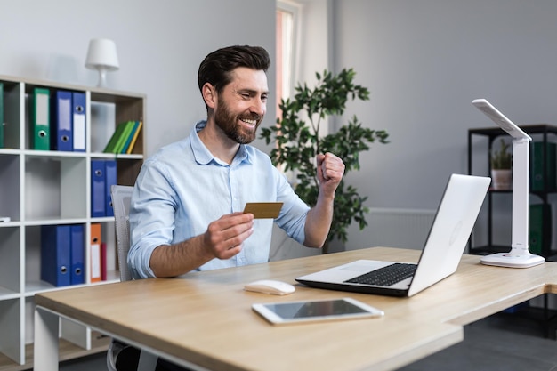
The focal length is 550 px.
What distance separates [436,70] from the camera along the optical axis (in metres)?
4.43

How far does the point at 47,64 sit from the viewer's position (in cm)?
305

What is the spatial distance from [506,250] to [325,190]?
2.47m

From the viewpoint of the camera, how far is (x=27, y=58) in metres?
2.97

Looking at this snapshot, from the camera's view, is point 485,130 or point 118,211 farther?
point 485,130

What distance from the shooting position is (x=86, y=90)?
2.88m

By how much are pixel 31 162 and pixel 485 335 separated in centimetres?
283

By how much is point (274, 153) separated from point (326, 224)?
224cm

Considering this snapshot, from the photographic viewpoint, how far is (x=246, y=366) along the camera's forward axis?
706 mm

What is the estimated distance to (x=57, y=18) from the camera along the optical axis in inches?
122

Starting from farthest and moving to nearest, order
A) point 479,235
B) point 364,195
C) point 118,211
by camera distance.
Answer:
point 364,195
point 479,235
point 118,211

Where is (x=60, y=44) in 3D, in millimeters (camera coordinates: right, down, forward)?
(-1235, -800, 3105)

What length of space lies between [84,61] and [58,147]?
68cm

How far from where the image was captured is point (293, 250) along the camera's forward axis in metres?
4.73

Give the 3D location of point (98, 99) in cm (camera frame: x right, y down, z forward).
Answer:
(-102, -49, 312)

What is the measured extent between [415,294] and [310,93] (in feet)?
9.76

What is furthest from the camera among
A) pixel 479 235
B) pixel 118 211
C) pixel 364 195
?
pixel 364 195

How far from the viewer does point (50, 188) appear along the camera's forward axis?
3092 mm

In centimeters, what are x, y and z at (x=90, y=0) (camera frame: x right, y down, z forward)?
(-111, -109, 325)

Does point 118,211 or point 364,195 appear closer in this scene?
point 118,211

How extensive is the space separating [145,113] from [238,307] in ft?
7.49

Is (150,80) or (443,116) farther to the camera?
(443,116)

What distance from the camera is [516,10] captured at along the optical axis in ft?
13.1
